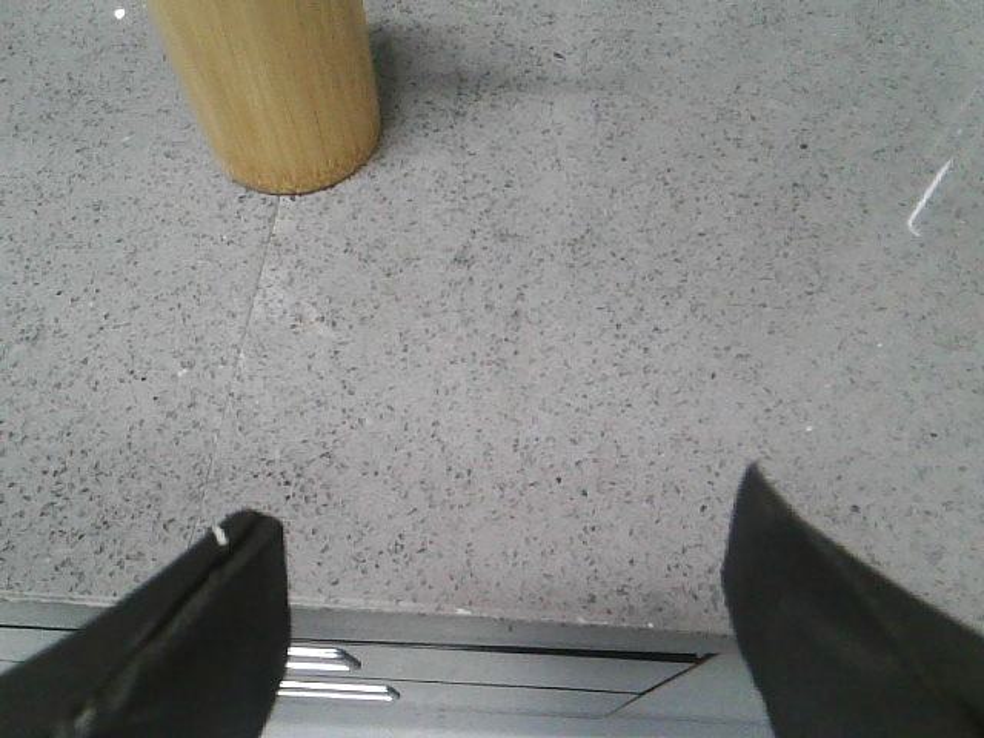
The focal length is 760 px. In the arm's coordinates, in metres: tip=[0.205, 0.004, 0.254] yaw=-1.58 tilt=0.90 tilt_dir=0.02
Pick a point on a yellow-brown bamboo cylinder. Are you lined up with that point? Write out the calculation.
Yellow-brown bamboo cylinder: at (274, 73)
Going straight down, the gripper lands at: (521, 687)
Offset right in the picture ~ -0.084 m
Offset up in the picture ~ 0.202 m
Picture right, in the arm's axes = (cos(yaw), sin(yaw)) = (cos(-1.58), sin(-1.58)) = (-0.009, -1.000)
Picture up, in the arm's axes = (-sin(yaw), cos(yaw)) = (1.000, -0.009)
Move = offset right * picture right + offset up * picture up = -0.084 * (-0.009, -1.000) + 0.202 * (1.000, -0.009) = (0.203, 0.082) m
Goal = tip + move = (0.205, 0.004) + (0.203, 0.082) = (0.408, 0.086) m
Distance to move = sqrt(0.203**2 + 0.082**2) = 0.219 m
Lined up (within 0.02 m)? 0.219 >= 0.02, so no
